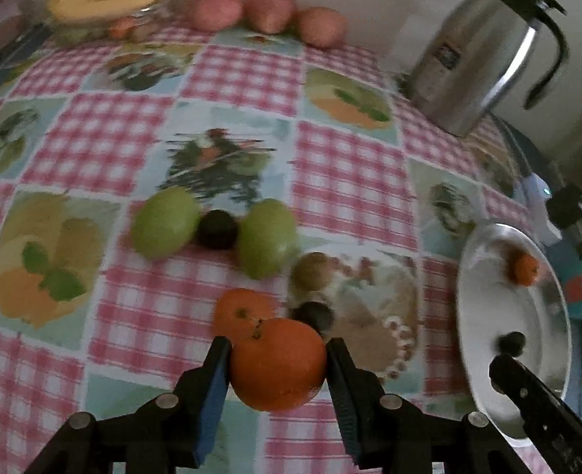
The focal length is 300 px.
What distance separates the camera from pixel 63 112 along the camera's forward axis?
0.228m

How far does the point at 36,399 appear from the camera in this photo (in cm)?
12.3

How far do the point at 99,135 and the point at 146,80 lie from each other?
0.296ft

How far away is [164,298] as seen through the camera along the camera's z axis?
184mm

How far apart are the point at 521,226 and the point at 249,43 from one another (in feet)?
1.486

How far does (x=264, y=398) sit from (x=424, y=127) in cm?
37.8

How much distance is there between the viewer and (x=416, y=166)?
30.9 cm

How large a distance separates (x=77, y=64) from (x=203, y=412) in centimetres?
41.5

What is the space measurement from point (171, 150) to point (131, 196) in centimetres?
5.5

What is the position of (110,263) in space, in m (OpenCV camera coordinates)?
(-0.127, 0.016, 0.183)

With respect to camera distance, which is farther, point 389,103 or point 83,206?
point 389,103

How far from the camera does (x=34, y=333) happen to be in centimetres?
14.3

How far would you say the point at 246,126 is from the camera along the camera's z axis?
26.9cm

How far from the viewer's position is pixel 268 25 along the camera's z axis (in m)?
0.354

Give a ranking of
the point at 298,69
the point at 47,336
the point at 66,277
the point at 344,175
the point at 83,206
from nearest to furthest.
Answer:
1. the point at 47,336
2. the point at 66,277
3. the point at 83,206
4. the point at 344,175
5. the point at 298,69

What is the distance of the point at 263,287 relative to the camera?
0.206m

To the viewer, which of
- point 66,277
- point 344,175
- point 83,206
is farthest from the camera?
point 344,175

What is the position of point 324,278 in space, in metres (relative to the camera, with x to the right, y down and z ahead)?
(0.023, 0.028, 0.200)

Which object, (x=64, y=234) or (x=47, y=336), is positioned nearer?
(x=47, y=336)

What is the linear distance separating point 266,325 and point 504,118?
674 millimetres

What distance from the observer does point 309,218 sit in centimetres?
24.1

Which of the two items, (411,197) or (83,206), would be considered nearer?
(83,206)

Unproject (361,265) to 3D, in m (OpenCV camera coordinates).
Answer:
(0.057, 0.022, 0.235)
